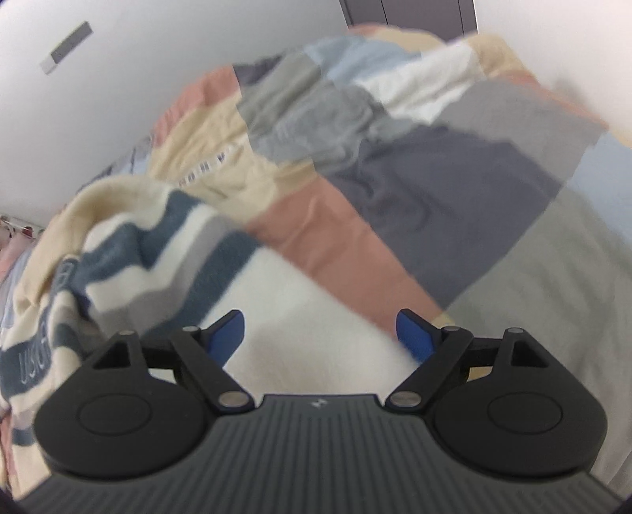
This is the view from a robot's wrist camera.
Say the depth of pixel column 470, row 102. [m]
Looks like 0.273 metres.

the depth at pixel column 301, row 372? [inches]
Roughly 5.8 inches.

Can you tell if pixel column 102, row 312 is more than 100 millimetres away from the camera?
Yes

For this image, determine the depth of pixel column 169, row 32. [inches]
About 41.1 inches.

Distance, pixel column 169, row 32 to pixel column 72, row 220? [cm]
About 135.1 centimetres.

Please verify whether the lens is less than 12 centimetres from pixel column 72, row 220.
No

